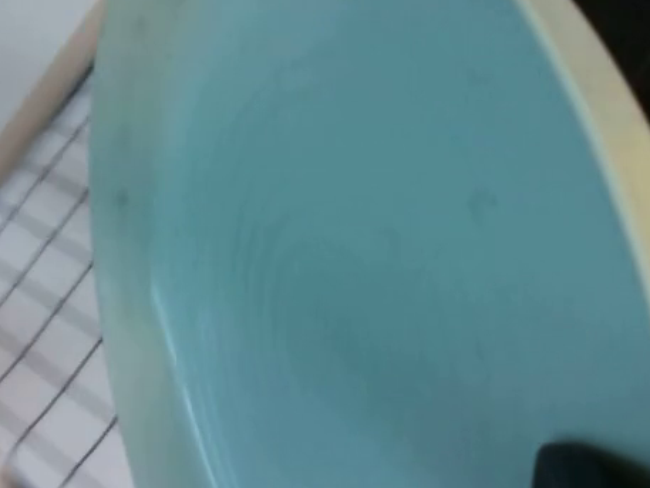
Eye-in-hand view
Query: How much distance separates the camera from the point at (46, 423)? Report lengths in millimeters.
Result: ~483 millimeters
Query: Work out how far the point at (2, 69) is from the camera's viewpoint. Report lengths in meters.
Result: ~0.618 meters
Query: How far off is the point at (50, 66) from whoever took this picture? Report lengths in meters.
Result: ~0.601 meters
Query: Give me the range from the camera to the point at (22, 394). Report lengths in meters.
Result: ~0.498 meters
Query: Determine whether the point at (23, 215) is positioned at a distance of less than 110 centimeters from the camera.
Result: yes
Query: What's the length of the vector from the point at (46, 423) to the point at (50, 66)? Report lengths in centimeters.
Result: ~25.8 centimeters
